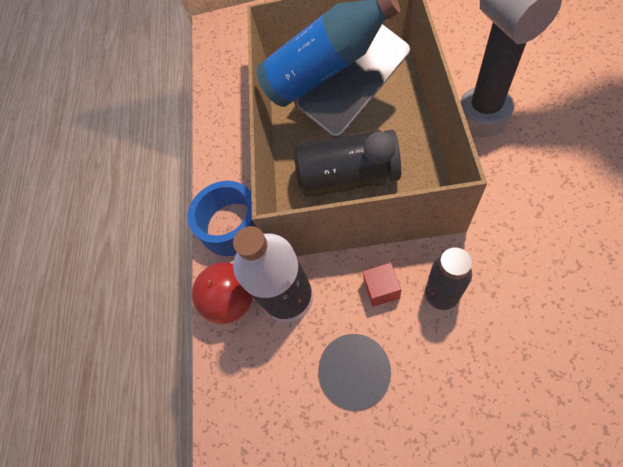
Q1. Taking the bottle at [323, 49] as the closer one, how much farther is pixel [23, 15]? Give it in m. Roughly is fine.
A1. roughly 1.70 metres

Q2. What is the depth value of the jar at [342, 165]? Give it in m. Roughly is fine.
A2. roughly 0.53 metres

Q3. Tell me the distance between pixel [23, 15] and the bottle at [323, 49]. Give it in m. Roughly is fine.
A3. roughly 2.49 metres

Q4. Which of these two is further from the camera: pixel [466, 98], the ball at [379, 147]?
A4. pixel [466, 98]

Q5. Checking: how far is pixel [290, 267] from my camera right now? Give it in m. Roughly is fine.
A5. roughly 0.42 metres

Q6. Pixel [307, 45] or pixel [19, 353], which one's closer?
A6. pixel [307, 45]

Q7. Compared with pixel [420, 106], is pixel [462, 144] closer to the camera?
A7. yep

